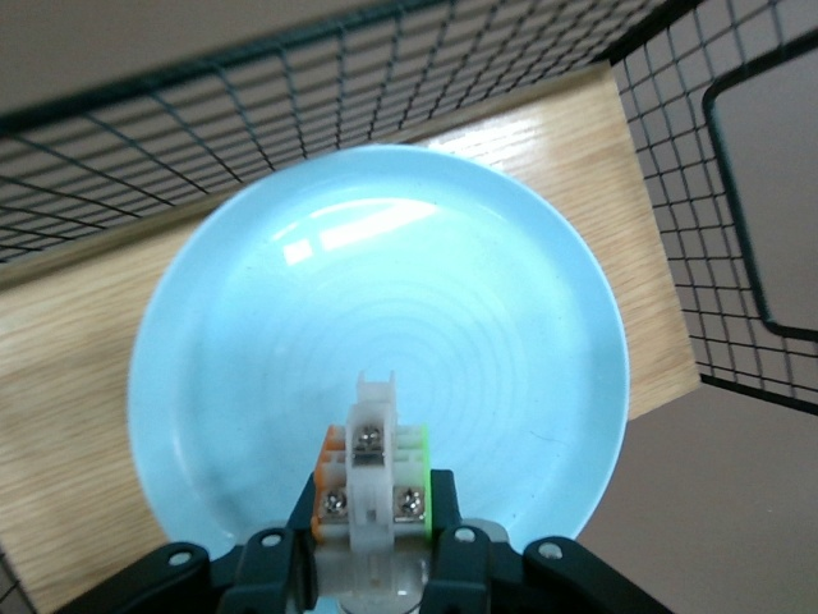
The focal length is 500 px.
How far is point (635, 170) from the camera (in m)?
0.23
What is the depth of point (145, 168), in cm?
14.2
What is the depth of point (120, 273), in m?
0.20
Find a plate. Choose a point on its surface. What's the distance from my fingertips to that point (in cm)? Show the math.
Where the fingertips would meet: at (381, 500), depth: about 16.4 cm
Plate: at (376, 261), depth: about 19.3 cm
Forward = object depth - fingertip depth = 19.3 - 16.4 = 2.9 cm
Right of the fingertips: about -0.4 cm
Down from the fingertips: about -8.2 cm
Distance = sqrt(forward^2 + right^2 + down^2) = sqrt(2.9^2 + (-0.4)^2 + (-8.2)^2) = 8.7 cm
